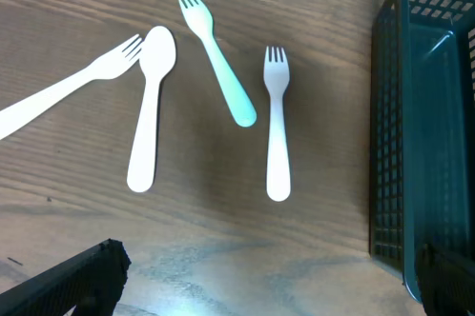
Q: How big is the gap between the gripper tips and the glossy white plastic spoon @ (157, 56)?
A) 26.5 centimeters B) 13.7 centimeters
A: A) 26.5 centimeters
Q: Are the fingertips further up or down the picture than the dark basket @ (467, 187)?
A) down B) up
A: A) down
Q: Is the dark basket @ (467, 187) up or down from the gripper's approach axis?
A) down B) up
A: A) down
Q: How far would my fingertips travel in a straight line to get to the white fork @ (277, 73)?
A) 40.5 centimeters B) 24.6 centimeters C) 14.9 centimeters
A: B) 24.6 centimeters
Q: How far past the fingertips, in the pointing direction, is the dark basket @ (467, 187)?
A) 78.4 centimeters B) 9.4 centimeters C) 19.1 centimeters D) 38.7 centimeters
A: C) 19.1 centimeters
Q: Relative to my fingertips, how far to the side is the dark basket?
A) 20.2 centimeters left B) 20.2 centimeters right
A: B) 20.2 centimeters right
